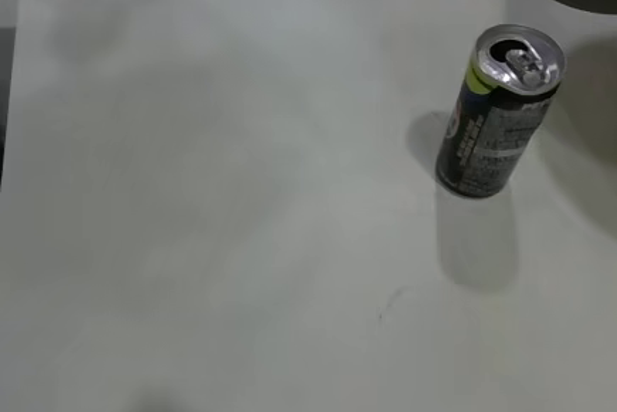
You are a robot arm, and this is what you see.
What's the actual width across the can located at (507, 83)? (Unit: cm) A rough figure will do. 5 cm
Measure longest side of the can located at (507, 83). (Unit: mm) 108 mm
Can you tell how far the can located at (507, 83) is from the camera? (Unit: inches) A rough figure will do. 12 in
